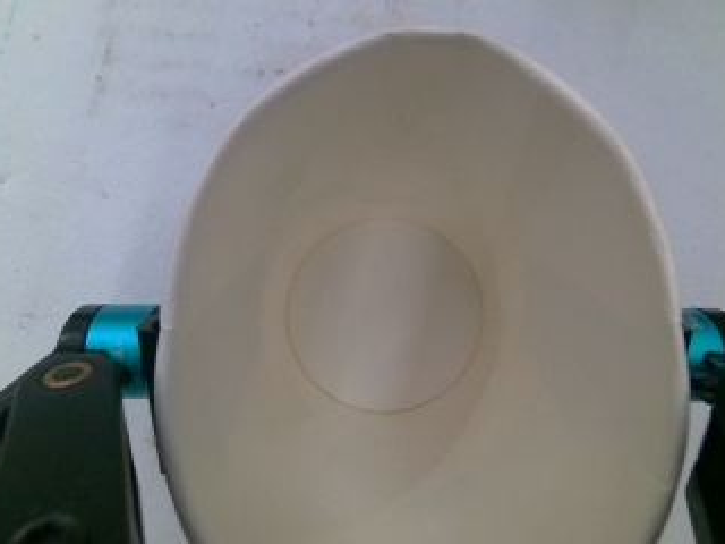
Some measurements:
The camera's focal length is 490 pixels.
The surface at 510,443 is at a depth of 3.7 inches.
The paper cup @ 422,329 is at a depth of 4.8 inches.
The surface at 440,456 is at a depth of 4.2 inches.
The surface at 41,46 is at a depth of 6.7 inches.
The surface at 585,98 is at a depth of 6.6 inches.
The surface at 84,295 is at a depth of 6.2 inches.
